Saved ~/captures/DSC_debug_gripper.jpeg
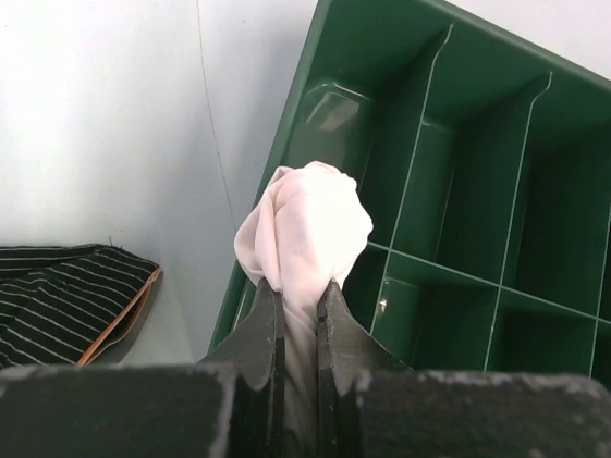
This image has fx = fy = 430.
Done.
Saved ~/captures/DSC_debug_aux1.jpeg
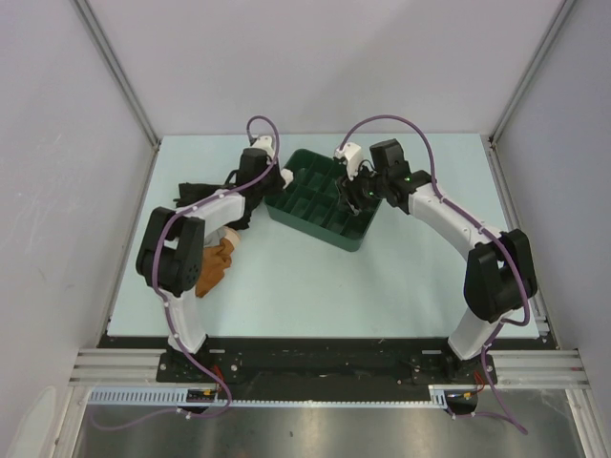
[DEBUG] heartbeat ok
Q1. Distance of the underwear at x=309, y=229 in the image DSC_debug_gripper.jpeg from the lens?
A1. 13.5 centimetres

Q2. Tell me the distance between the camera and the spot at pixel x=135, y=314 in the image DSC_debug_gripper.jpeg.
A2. 22.0 centimetres

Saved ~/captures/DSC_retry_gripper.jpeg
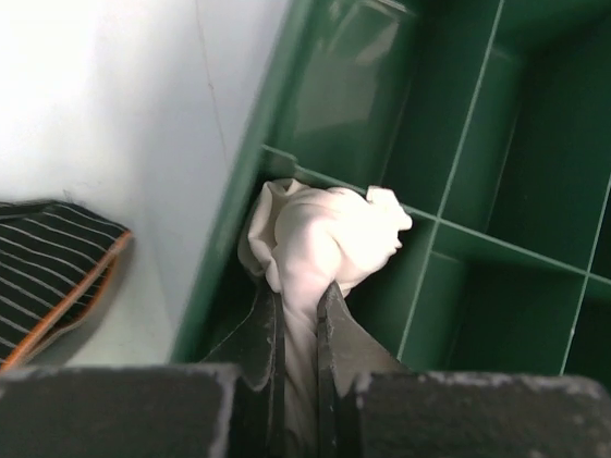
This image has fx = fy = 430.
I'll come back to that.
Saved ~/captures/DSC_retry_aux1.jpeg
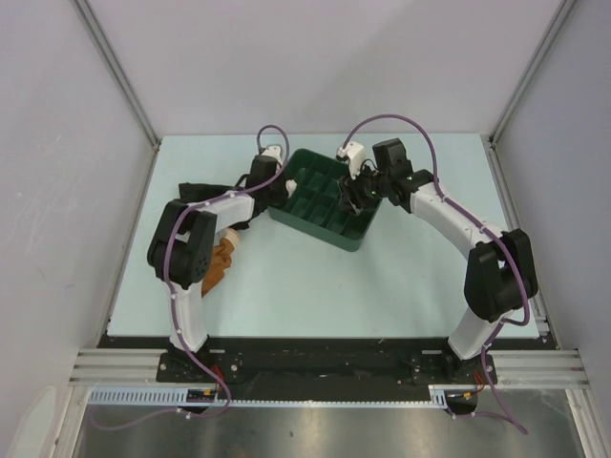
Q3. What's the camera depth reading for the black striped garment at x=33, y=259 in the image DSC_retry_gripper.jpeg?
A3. 15.1 centimetres

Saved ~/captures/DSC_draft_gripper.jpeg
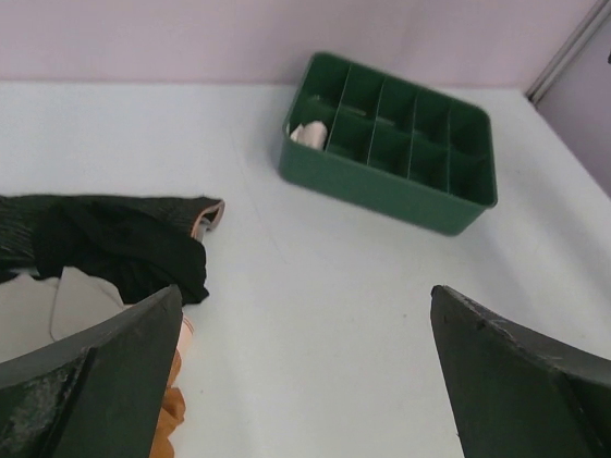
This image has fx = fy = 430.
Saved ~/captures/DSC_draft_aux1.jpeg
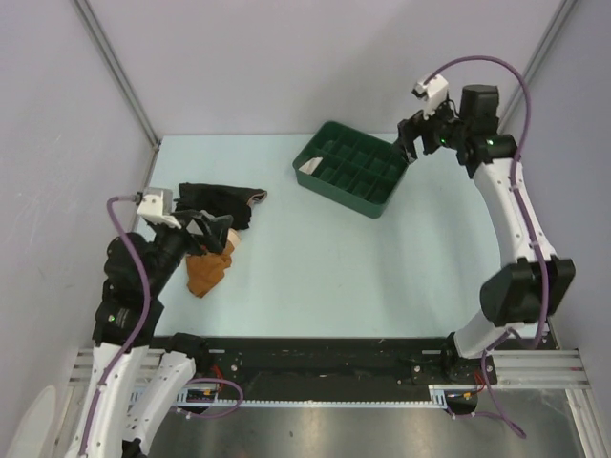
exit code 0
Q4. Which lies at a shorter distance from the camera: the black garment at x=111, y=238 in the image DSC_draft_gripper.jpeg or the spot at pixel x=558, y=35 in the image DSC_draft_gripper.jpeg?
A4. The black garment at x=111, y=238 in the image DSC_draft_gripper.jpeg

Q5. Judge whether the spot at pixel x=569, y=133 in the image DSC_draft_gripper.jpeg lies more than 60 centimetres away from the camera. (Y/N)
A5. Y

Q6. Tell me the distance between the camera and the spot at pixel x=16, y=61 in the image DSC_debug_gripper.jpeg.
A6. 22.9 centimetres

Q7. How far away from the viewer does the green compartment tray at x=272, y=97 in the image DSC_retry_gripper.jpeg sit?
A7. 10.9 centimetres

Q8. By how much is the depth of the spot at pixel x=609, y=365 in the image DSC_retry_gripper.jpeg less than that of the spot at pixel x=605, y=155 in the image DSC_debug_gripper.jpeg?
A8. 5.6 centimetres

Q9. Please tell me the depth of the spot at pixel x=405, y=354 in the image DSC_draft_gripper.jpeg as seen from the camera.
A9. 50.1 centimetres

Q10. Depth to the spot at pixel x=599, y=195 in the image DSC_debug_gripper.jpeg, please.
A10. 23.8 centimetres

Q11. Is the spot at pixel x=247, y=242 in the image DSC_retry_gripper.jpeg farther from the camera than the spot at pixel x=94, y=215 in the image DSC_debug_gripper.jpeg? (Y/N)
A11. N

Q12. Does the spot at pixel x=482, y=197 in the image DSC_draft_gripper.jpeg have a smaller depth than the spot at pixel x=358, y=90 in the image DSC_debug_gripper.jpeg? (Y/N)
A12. N

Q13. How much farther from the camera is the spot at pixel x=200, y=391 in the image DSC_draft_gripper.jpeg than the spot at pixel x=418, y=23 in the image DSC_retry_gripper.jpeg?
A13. 21.9 centimetres

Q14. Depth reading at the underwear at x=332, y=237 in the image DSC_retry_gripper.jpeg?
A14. 12.6 centimetres

